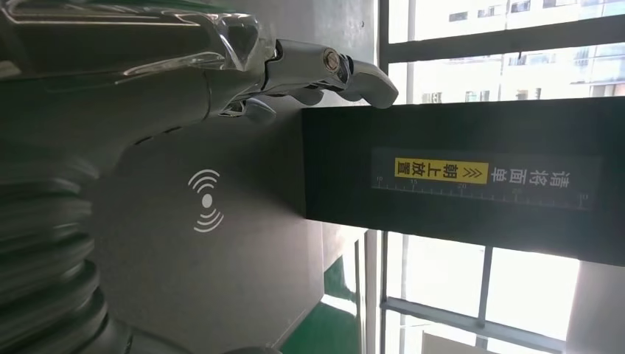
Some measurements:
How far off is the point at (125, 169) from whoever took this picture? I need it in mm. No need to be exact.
215 mm, roughly.
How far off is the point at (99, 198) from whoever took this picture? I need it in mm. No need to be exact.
200 mm, roughly.
